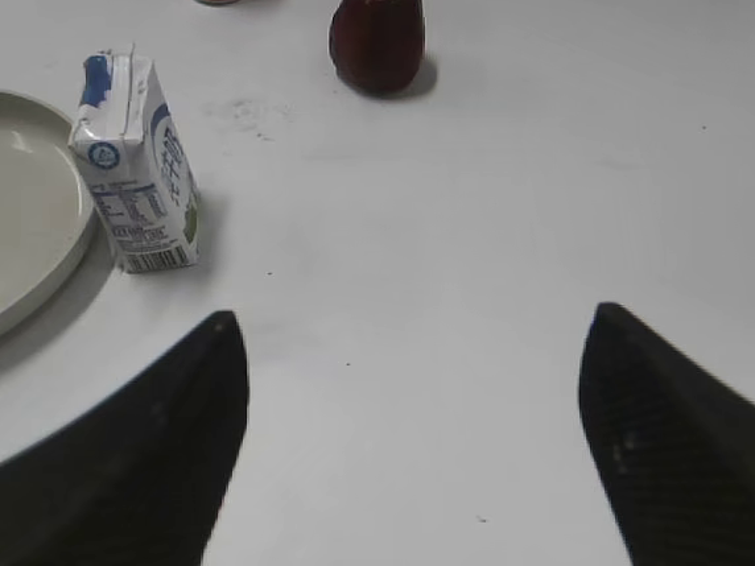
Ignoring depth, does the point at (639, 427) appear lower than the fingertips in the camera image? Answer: Yes.
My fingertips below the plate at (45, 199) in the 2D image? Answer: Yes.
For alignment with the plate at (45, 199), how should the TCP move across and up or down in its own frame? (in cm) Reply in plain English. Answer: The in-plane displacement from the gripper axis to the plate at (45, 199) amounts to 21.6 cm to the left and 7.3 cm down.
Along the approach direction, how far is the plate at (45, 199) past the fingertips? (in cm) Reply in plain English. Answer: The along-axis distance from the fingertips to the plate at (45, 199) works out to 26.4 cm.
